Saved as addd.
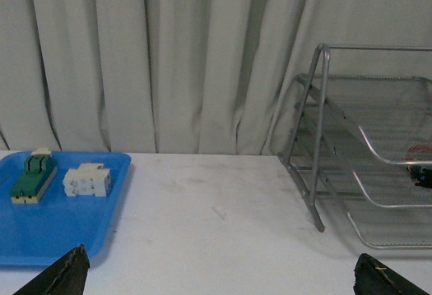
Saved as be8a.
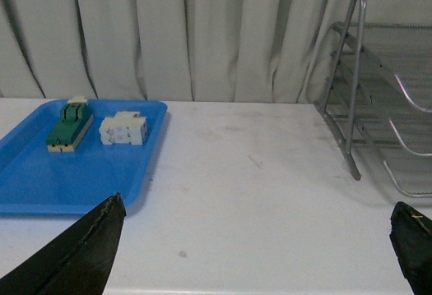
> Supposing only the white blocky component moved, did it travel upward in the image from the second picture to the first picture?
no
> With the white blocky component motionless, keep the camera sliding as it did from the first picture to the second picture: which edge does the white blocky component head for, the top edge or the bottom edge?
the top edge
